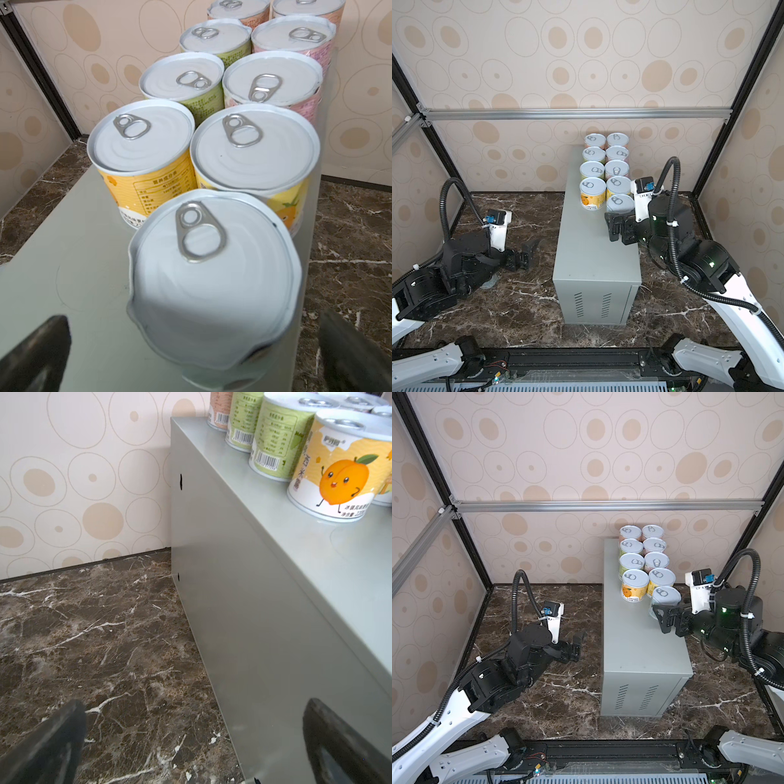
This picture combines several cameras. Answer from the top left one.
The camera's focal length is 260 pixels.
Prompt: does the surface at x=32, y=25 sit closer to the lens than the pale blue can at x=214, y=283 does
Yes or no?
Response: No

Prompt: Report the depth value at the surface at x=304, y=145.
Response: 14.6 cm

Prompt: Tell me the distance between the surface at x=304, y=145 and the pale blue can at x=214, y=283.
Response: 9.1 cm

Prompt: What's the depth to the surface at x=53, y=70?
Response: 76.4 cm

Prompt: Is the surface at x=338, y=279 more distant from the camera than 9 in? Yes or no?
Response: Yes

